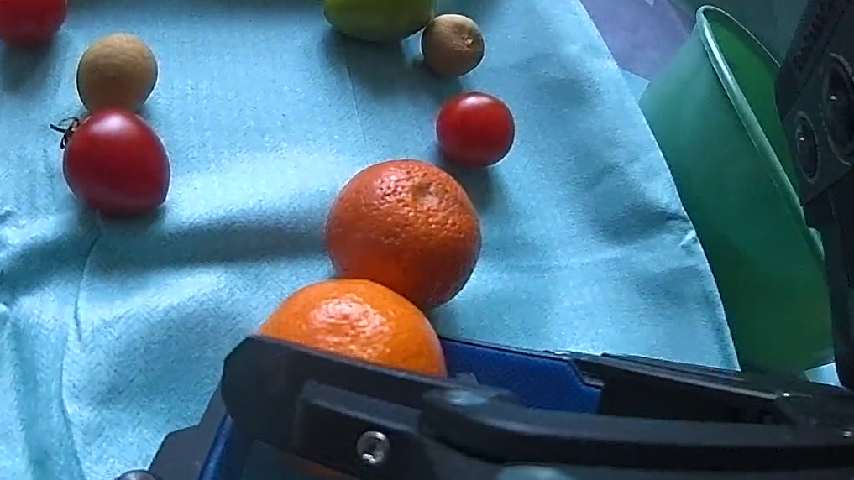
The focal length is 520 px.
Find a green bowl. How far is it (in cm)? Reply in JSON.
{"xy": [712, 116], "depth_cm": 16.3}
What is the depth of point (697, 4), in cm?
47.5
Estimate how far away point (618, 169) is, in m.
0.185
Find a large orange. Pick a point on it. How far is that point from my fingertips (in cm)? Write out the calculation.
Where the fingertips would meet: at (356, 392), depth ≈ 13.1 cm
Large orange: at (404, 226), depth ≈ 12.5 cm
Ahead = object depth - fingertip depth = 12.5 - 13.1 = -0.6 cm
Right of the fingertips ≈ 1.2 cm
Down from the fingertips ≈ -4.3 cm
Distance = √(ahead² + right² + down²) = √((-0.6)² + 1.2² + (-4.3)²) = 4.5 cm
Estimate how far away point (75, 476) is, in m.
0.087
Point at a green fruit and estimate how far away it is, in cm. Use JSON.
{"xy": [385, 2], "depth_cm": 18.0}
